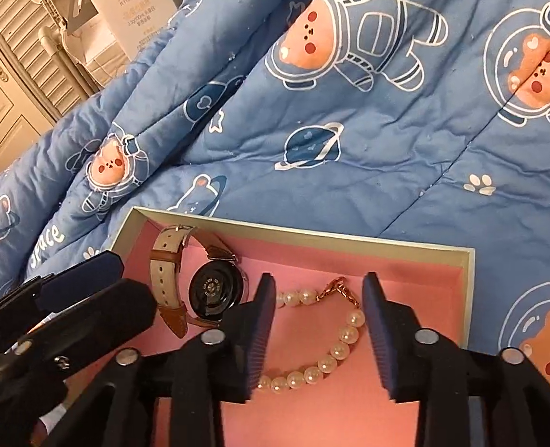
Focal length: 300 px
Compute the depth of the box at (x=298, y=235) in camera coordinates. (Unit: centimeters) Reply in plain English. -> Looks like 13.2 cm.
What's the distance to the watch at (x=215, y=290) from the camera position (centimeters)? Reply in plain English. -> Depth: 17.7 cm.
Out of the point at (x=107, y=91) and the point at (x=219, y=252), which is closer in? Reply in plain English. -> The point at (x=219, y=252) is in front.
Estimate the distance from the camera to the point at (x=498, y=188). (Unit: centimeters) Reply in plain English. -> 14.3 cm from the camera.
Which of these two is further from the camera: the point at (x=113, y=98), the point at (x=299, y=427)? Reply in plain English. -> The point at (x=113, y=98) is farther.
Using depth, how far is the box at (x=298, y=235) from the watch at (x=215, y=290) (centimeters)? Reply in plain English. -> roughly 7.5 cm
